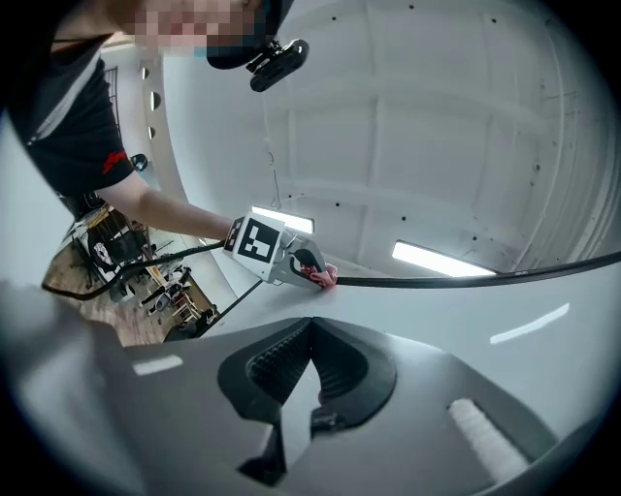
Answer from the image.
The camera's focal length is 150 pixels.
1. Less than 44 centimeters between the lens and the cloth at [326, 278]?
Yep.
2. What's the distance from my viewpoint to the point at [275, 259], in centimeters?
23.3 centimeters.
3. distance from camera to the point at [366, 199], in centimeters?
208.1 centimeters.
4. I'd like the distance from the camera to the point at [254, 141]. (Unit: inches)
104.4 inches.
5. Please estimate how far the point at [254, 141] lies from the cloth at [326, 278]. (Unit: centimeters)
352.8 centimeters.
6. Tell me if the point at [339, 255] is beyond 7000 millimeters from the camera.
Nope.
